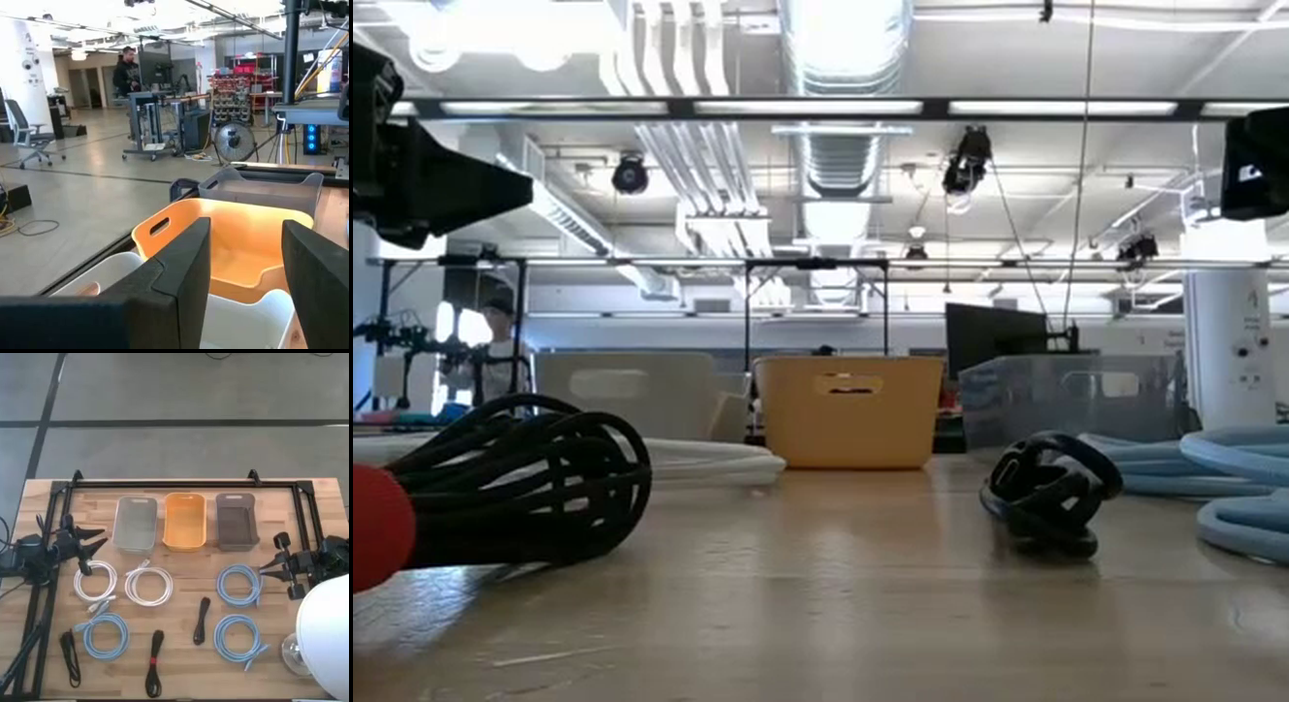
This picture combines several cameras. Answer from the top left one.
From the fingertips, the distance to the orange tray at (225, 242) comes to 14.0 inches.
